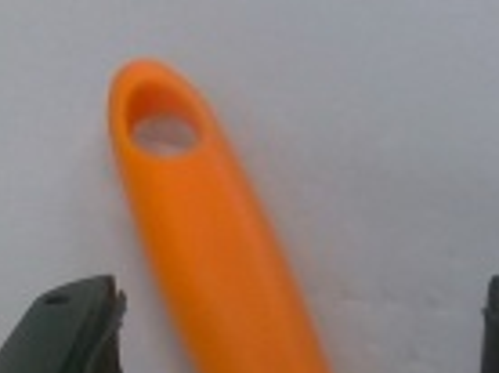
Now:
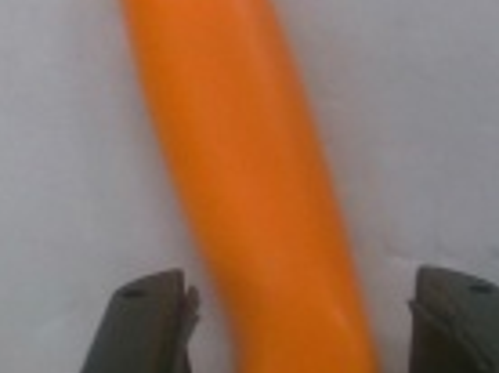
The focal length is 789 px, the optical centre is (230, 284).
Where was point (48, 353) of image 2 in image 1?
hidden
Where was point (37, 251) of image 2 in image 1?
[67, 277]
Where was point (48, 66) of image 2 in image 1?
[94, 149]
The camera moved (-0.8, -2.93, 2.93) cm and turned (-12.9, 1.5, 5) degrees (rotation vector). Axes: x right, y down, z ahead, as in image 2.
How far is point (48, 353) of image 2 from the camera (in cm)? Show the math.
In image 1: hidden, so can't triangulate
Estimated depth ≈ 12.3 cm
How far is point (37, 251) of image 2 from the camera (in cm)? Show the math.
In image 1: (67, 277)
Lens distortion: small
Corrected for the turn = (67, 277) rotated by (12.9, -1.5, -5) degrees = (33, 111)
Shift in y = 111 - 251 = -140 px
Pixels from centre = 111 - 284 = -173 px
Depth = (focal length · move down - pixels from centre · move ahead) / shift = (789 · (-2.93) - (-173) · 2.93) / (-140) = (-2311.77 - (-506.89)) / (-140) = -1804.88 / (-140) = 12.9 cm
